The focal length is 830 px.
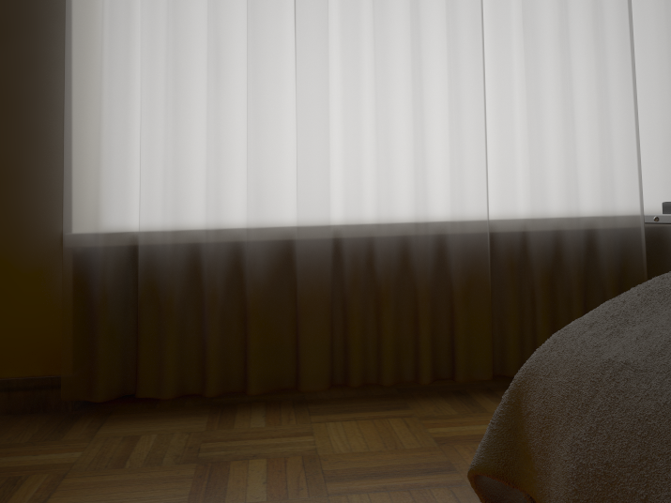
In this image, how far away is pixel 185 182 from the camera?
7.44ft

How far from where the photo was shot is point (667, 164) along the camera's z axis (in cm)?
240

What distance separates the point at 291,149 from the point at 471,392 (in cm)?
85

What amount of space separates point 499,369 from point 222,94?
3.60 ft

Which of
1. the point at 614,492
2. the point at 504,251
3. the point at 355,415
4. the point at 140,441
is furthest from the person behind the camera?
the point at 504,251

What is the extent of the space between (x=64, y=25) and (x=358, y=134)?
0.88 metres

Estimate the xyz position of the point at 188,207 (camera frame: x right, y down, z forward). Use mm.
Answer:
(-400, -120, 2278)

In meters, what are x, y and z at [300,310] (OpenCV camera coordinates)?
(-0.09, 0.16, 2.29)

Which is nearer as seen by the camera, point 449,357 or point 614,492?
point 614,492

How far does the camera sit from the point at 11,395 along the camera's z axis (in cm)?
233

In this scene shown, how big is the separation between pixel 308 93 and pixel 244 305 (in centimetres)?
60

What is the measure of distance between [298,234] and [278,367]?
0.37 metres

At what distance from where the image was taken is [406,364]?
2360 millimetres

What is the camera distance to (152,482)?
67.8 inches

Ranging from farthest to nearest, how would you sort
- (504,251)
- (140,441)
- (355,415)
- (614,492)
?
(504,251), (355,415), (140,441), (614,492)

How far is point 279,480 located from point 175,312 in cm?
69

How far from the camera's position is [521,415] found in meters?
1.04

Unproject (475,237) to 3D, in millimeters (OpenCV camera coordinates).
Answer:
(393, -38, 2332)

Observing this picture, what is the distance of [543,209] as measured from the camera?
234 centimetres

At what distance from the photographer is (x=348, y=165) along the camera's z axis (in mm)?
2296

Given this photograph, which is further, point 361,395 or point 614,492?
point 361,395

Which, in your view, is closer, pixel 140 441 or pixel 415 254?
pixel 140 441

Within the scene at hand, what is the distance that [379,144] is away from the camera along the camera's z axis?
7.51 ft
